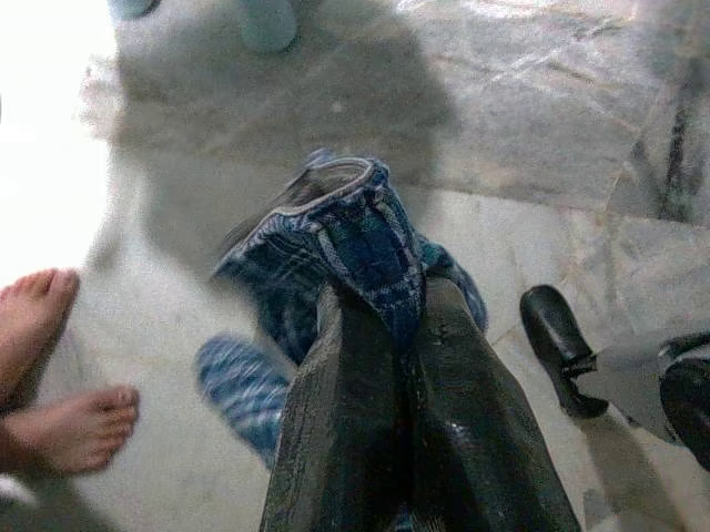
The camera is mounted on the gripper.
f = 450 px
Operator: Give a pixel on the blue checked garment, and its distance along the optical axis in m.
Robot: (x=355, y=238), 0.070 m
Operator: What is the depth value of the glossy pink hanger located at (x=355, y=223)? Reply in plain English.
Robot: This photo doesn't show any glossy pink hanger.
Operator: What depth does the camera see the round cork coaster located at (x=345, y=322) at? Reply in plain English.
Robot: I can't see the round cork coaster here.
